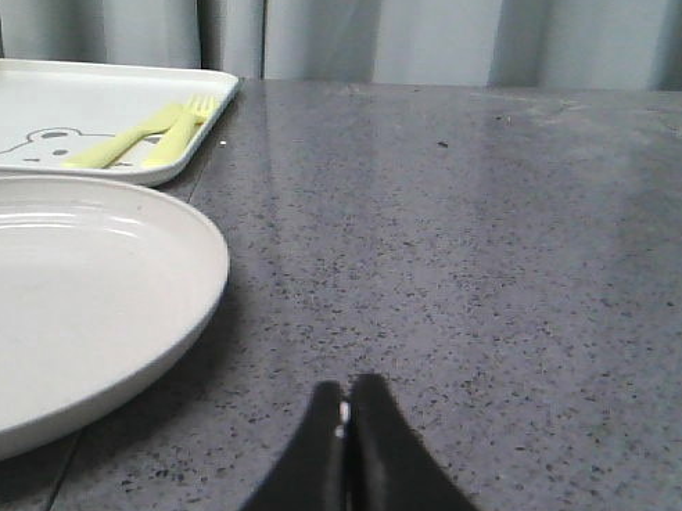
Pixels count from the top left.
pixel (x=24, y=406) range from camera - 23.0 cm
closer: pixel (x=607, y=479) or pixel (x=183, y=320) - pixel (x=607, y=479)
true distance pixel (x=607, y=479) to the plate located at (x=31, y=302) - 23.0 cm
camera-nearest of pixel (x=358, y=399) and the plate located at (x=31, y=302) - pixel (x=358, y=399)
pixel (x=10, y=345) depth estimate - 26.1 cm
camera-to-pixel (x=596, y=285) distance - 32.6 cm
range to pixel (x=176, y=256) - 30.9 cm
